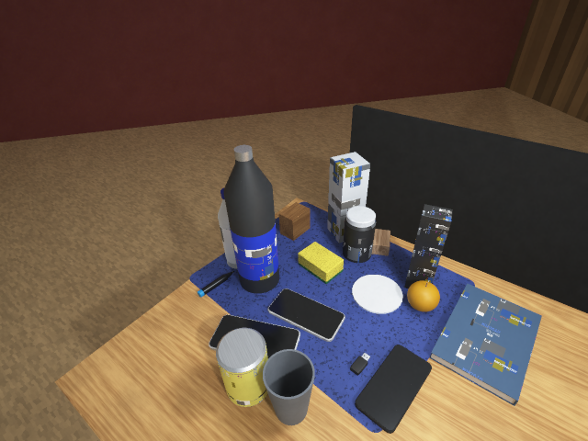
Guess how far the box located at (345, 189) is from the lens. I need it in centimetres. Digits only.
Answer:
76.5
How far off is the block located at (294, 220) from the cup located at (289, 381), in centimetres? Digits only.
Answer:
38.0
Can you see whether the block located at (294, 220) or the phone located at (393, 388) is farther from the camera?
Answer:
block
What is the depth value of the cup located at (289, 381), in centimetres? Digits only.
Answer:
55.0
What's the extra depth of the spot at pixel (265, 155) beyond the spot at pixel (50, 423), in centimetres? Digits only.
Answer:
153.0
